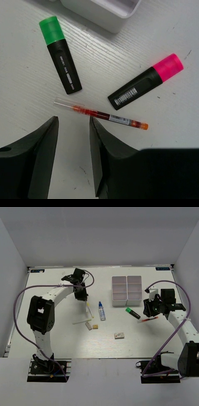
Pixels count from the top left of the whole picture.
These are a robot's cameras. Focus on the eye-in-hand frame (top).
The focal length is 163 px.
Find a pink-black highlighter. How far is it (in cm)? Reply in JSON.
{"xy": [145, 82], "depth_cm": 21.8}
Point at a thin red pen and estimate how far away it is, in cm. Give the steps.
Position in the image: (101, 114)
Edge pixels: (54, 101), (148, 128)
Span in the image = √((148 - 54)² + (128 - 101)²) = 98 px
Physical span ≈ 14.3 cm
Depth = focal length · physical span / span in the image = 163 · 14.3 / 98 = 23.8 cm
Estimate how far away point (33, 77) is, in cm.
24.2
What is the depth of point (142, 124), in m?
0.24
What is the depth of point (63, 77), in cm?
22.7
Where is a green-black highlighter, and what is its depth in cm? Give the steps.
Position in the image: (60, 72)
Edge pixels: (47, 18), (74, 92)
Span in the image = √((74 - 47)² + (92 - 18)²) = 79 px
Physical span ≈ 10.5 cm
Depth = focal length · physical span / span in the image = 163 · 10.5 / 79 = 21.7 cm
